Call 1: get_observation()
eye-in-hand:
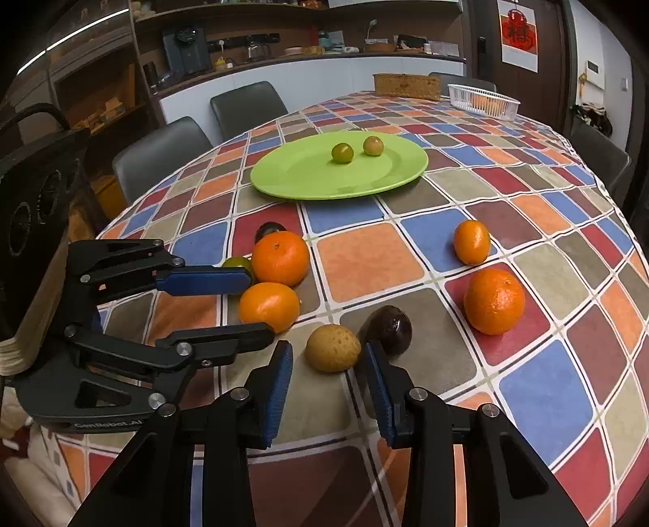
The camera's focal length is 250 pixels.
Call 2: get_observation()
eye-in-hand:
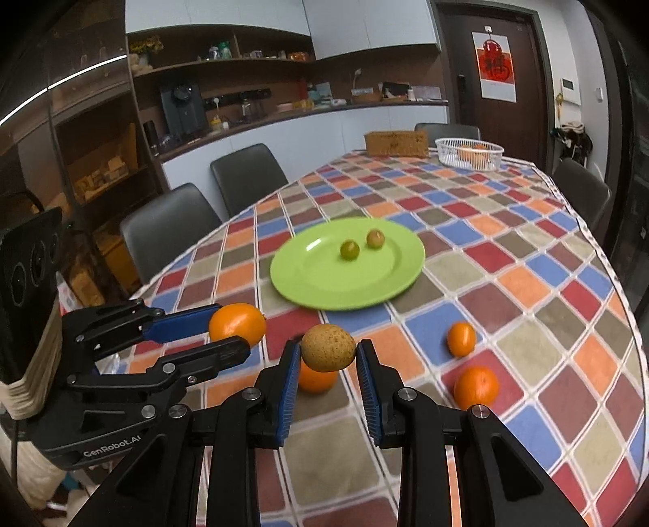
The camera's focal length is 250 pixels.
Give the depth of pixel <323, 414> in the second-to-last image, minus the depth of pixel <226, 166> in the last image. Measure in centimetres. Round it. -90
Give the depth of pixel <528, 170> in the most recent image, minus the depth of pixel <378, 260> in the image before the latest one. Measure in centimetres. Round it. 47
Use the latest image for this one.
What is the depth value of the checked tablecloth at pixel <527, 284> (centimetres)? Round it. 26
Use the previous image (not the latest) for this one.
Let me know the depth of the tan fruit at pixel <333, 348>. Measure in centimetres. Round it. 12
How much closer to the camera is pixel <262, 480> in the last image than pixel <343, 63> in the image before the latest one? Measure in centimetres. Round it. 123
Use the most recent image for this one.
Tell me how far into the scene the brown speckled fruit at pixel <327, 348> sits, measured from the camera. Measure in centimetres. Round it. 12
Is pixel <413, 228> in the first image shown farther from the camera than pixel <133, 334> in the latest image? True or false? true
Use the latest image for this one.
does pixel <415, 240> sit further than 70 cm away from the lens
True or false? false
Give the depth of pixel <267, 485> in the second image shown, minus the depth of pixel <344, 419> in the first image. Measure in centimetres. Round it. 3
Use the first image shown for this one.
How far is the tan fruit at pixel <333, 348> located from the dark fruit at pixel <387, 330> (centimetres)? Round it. 3
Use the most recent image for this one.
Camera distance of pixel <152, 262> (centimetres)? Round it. 74
